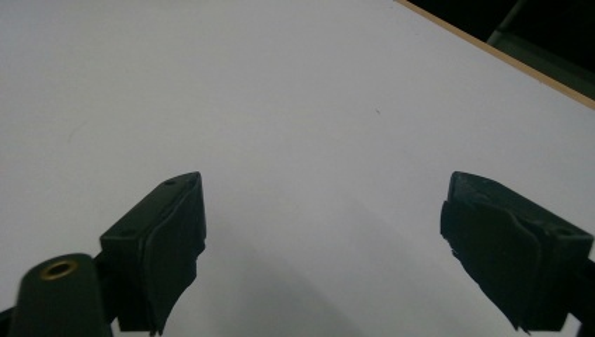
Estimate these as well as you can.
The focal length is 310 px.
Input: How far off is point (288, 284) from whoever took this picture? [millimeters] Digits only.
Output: 128
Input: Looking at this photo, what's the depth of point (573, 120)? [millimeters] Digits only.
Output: 294
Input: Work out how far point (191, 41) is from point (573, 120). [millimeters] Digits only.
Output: 357
